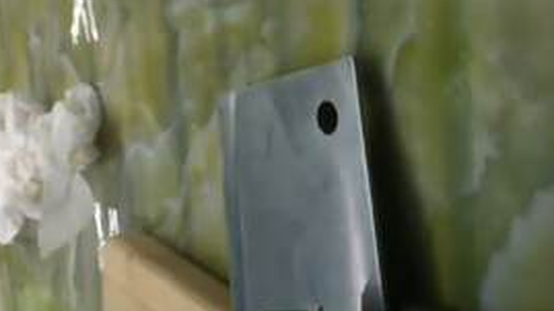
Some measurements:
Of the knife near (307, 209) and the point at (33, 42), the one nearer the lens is the knife near (307, 209).
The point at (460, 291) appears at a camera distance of 25 cm.
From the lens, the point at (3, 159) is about 52 cm away.
